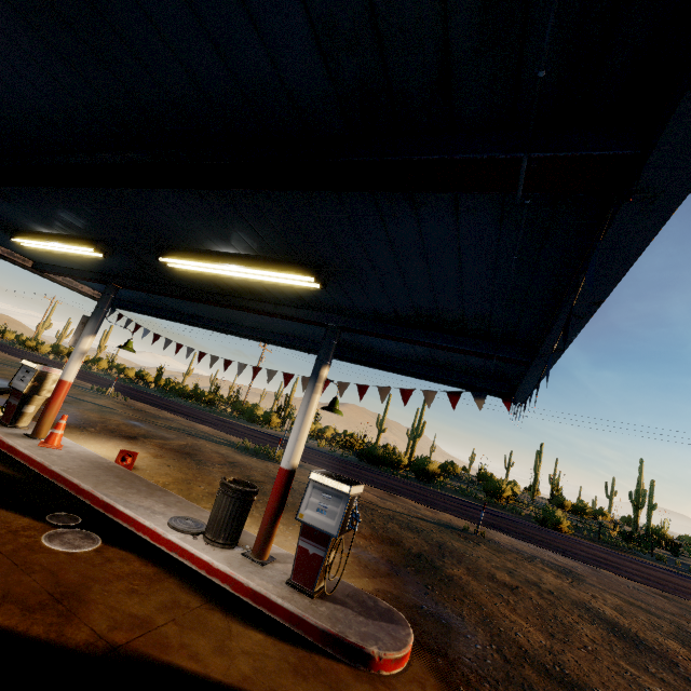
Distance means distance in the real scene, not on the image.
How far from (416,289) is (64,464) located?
741 centimetres

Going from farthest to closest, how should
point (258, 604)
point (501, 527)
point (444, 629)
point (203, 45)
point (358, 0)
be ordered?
point (501, 527), point (444, 629), point (258, 604), point (203, 45), point (358, 0)

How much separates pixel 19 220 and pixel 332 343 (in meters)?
6.43

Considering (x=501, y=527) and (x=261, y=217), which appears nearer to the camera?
(x=261, y=217)

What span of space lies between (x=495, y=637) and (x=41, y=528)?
6.88 metres

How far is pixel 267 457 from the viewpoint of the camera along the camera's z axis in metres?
15.1

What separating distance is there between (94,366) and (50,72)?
48.8 m

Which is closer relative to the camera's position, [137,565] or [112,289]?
[137,565]

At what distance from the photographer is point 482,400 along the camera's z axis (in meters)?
6.96

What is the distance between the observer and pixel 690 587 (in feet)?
44.2

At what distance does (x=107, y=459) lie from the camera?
7898 mm

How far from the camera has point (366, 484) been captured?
51.6 ft

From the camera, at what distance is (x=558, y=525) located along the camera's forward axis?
20.3 metres

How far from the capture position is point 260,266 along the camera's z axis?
473 cm

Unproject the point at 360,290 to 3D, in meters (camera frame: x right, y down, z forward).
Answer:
(0.20, -0.76, 4.82)

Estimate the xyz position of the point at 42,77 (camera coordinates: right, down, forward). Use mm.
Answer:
(-2357, -2089, 2689)

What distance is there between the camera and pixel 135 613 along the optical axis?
143 inches

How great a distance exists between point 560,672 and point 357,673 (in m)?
3.43

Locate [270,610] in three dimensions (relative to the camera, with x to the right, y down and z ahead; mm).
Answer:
(-947, 3344, 4359)

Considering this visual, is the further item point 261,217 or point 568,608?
point 568,608

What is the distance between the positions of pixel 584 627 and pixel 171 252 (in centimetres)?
1030

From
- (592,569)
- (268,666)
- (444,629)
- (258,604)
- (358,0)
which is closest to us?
(358,0)

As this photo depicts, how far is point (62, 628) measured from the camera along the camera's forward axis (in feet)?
10.3
